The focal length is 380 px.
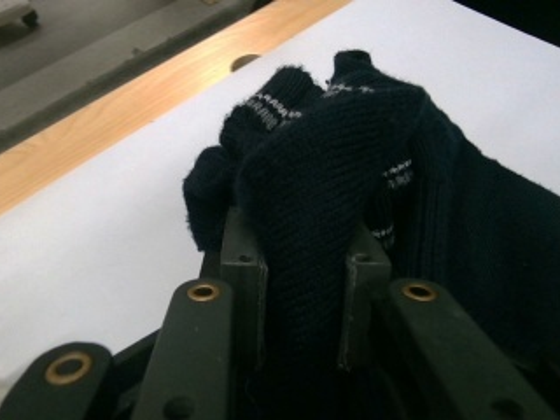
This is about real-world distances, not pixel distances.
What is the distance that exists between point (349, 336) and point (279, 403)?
2.4cm

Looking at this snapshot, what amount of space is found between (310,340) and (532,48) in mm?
493

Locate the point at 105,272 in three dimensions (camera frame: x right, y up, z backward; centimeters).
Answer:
(-13.9, -4.9, -29.2)

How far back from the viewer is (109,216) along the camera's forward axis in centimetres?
31.9

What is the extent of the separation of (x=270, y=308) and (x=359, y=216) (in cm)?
3.0

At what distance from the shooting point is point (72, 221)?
0.315 meters

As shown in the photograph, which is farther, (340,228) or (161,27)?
(161,27)

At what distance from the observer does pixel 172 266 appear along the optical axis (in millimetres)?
296

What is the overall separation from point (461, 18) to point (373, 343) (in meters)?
0.508

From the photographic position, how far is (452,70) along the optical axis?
421 mm

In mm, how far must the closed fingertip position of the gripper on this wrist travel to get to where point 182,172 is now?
252

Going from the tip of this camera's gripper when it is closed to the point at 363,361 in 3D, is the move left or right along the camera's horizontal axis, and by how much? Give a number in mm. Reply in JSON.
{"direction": "right", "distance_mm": 17}

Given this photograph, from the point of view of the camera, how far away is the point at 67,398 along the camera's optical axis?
0.050m

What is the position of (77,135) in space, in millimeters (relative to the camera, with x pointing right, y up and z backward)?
(-219, 81, -393)

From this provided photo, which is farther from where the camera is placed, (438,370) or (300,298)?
(300,298)

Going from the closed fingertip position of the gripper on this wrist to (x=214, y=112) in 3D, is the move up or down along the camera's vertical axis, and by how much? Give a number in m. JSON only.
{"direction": "up", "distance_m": 0.107}

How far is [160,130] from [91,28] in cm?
140.8

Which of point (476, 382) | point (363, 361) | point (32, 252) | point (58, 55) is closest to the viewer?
point (476, 382)

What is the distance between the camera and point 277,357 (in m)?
0.085

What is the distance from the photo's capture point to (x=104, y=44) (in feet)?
4.595

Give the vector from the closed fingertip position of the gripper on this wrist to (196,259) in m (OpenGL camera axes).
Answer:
(-0.067, -0.032, -0.185)

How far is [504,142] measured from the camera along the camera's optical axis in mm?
368

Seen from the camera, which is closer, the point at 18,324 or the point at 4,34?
the point at 18,324

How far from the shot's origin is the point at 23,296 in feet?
0.916

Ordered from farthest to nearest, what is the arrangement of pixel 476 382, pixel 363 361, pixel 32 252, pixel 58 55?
pixel 58 55, pixel 32 252, pixel 363 361, pixel 476 382

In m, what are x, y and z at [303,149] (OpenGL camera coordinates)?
(0.005, 0.014, -0.088)

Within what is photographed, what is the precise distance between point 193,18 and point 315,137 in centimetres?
162.9
